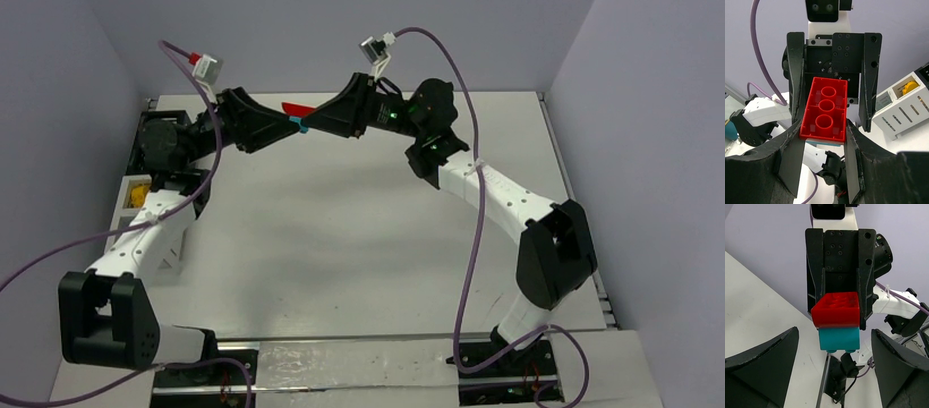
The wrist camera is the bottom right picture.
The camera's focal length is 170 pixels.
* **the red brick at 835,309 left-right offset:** 2 mm right
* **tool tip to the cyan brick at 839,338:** 22 mm
